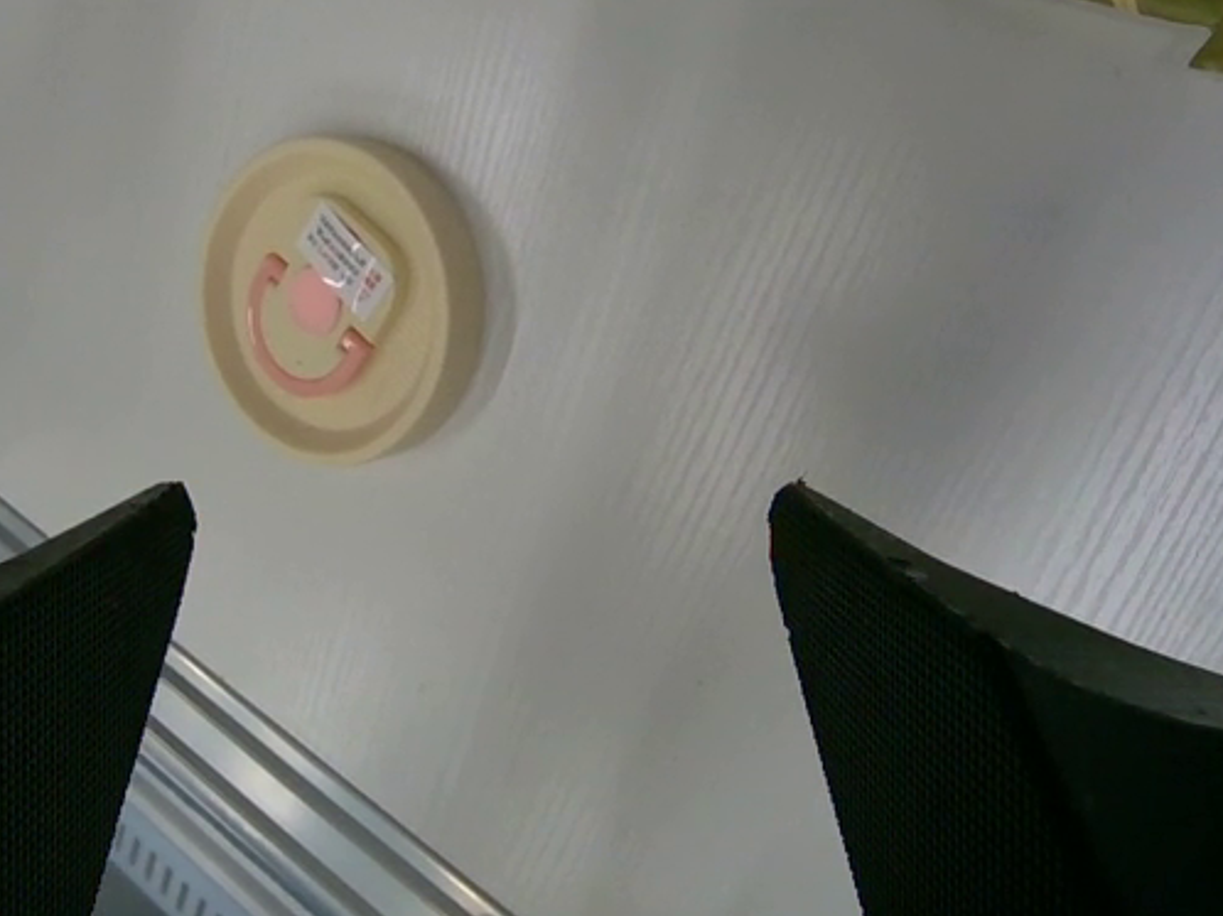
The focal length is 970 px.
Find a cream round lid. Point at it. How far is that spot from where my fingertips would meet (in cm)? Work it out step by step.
Where the fingertips would meet: pixel (474, 500), depth ≈ 14.9 cm
Cream round lid: pixel (342, 276), depth ≈ 32.5 cm
Forward = object depth - fingertip depth = 32.5 - 14.9 = 17.6 cm
Right of the fingertips ≈ -4.9 cm
Down from the fingertips ≈ -5.2 cm
Total distance = sqrt(forward^2 + right^2 + down^2) = sqrt(17.6^2 + (-4.9)^2 + (-5.2)^2) = 19.0 cm
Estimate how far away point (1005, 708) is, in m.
0.08
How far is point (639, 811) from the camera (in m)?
0.32
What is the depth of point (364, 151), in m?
0.32
